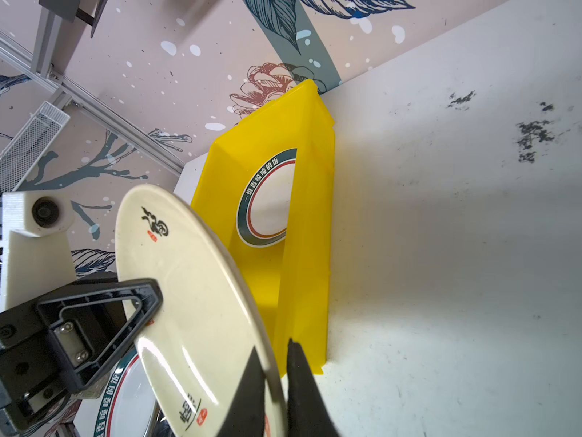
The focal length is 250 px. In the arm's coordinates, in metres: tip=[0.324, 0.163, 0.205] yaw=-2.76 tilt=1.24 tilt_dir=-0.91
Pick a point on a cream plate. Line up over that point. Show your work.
Cream plate: pixel (199, 337)
Going straight down, the gripper lands at: (414, 392)
Offset right in the picture ~ -0.065 m
Offset up in the picture ~ 0.018 m
Picture right, in the arm's axes = (cos(yaw), sin(yaw)) = (cos(-2.76), sin(-2.76)) = (-0.928, -0.372)
Picture up, in the arm's axes = (-sin(yaw), cos(yaw)) = (0.372, -0.928)
Move = offset right * picture right + offset up * picture up = -0.065 * (-0.928, -0.372) + 0.018 * (0.372, -0.928) = (0.067, 0.007) m
Goal = tip + move = (0.324, 0.163) + (0.067, 0.007) = (0.391, 0.170) m
Length of the move = sqrt(0.067**2 + 0.007**2) = 0.067 m
Lined up to begin with (within 0.02 m)? 0.067 >= 0.02, so no
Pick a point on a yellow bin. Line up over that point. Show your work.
Yellow bin: pixel (279, 143)
Going straight down, the gripper lands at: (414, 392)
Offset right in the picture ~ -0.103 m
Offset up in the picture ~ 0.367 m
Picture right, in the arm's axes = (cos(yaw), sin(yaw)) = (cos(-2.76), sin(-2.76)) = (-0.928, -0.372)
Picture up, in the arm's axes = (-sin(yaw), cos(yaw)) = (0.372, -0.928)
Move = offset right * picture right + offset up * picture up = -0.103 * (-0.928, -0.372) + 0.367 * (0.372, -0.928) = (0.232, -0.302) m
Goal = tip + move = (0.324, 0.163) + (0.232, -0.302) = (0.556, -0.139) m
Length of the move = sqrt(0.232**2 + (-0.302)**2) = 0.381 m
Lined up to begin with (within 0.02 m)? 0.381 >= 0.02, so no
